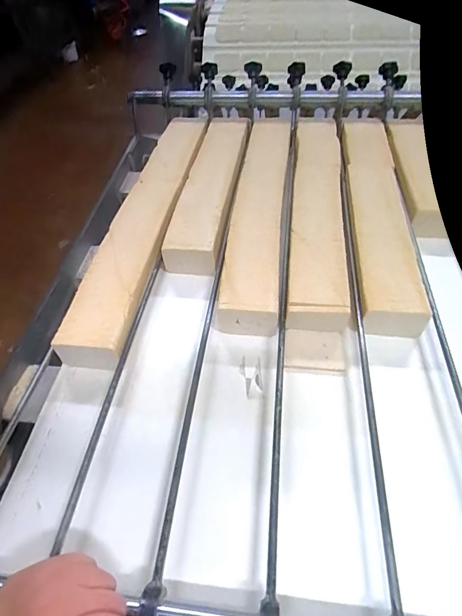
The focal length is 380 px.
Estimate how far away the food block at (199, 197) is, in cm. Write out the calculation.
Opposite edges: (223, 118), (184, 273)
Actual span ≈ 27.4 cm
Span in the image = sqrt((223 - 184)^2 + (273 - 118)^2) = 160 px
Depth = focal length * actual span / span in the image = 380 * 27.4 / 160 = 65.1 cm
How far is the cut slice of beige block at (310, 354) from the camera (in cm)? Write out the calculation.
Opposite edges: (284, 351), (343, 351)
Actual span ≈ 7.3 cm
Span in the image = 343 - 284 = 59 px
Depth = focal length * actual span / span in the image = 380 * 7.3 / 59 = 47.0 cm
